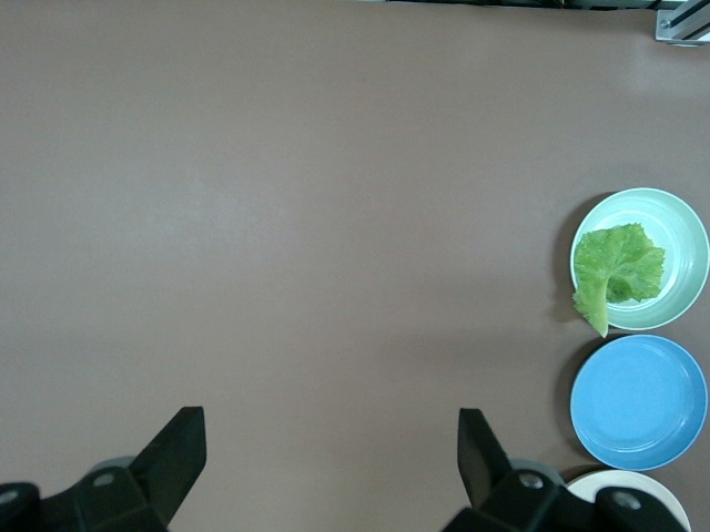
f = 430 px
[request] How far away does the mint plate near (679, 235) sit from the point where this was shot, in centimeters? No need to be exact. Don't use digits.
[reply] sixty centimetres
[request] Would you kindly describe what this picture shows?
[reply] Black gripper fingers reach over a plain greyish-brown surface, with a leafy green on a pale green dish, a blue plate and part of a white dish along the right side.
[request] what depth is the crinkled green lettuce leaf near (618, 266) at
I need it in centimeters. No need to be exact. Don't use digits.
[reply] sixty centimetres
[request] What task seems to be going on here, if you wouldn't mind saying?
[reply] A robot seems to be handling or sorting items among the dishes on the table, though the exact task isn't clear.
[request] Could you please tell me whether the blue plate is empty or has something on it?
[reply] The blue plate is empty.
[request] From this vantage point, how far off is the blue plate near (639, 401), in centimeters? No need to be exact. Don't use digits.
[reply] sixty-three centimetres
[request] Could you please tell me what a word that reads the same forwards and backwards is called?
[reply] It is called a palindrome.
